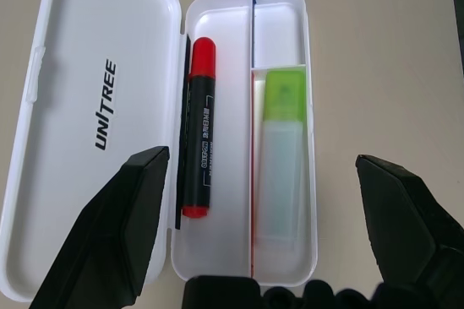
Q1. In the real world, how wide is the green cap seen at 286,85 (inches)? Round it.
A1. 1 in

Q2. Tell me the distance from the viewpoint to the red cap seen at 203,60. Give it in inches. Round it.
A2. 9 in

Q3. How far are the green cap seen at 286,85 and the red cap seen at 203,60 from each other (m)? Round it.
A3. 0.06 m

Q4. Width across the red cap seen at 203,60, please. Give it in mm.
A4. 16 mm

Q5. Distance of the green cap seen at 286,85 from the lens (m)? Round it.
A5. 0.22 m

